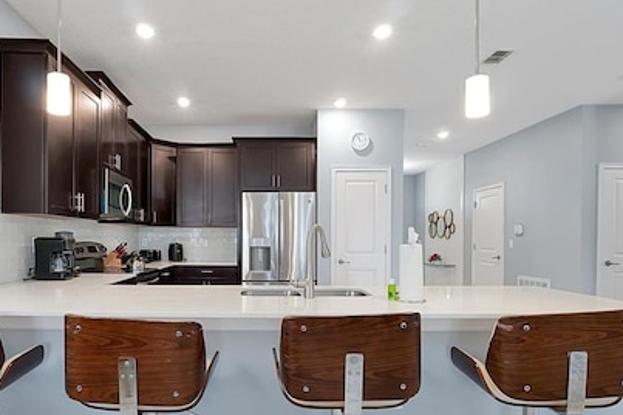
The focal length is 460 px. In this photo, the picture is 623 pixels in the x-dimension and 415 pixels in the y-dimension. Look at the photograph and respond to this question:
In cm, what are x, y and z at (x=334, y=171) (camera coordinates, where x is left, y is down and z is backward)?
(-22, -38, -517)

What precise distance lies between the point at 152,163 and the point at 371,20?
3.04 metres

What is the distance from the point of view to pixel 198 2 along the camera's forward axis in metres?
2.92

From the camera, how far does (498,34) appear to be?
355 cm

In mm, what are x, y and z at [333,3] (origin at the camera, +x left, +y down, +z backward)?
(-111, -1232, -3023)

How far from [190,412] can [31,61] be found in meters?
2.21

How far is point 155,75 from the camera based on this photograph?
159 inches

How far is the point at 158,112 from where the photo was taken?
518 cm

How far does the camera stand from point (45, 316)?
5.36 feet

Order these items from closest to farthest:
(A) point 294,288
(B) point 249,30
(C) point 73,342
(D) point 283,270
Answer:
(C) point 73,342
(A) point 294,288
(B) point 249,30
(D) point 283,270

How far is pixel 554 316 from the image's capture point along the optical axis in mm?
1628

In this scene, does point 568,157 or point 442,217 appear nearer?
point 568,157

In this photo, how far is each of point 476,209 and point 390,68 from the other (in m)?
4.32

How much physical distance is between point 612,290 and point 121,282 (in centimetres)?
515

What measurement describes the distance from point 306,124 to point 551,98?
8.42ft

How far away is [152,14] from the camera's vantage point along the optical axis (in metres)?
3.03

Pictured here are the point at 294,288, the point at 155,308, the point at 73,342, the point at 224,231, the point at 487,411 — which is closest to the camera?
the point at 73,342

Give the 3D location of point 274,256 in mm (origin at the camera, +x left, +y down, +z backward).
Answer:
(418, 537, -4966)

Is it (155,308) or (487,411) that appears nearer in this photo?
(155,308)

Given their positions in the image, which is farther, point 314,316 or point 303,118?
point 303,118

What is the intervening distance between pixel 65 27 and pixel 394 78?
2.69m

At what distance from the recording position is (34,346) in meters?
1.90

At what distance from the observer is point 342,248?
5.13 meters
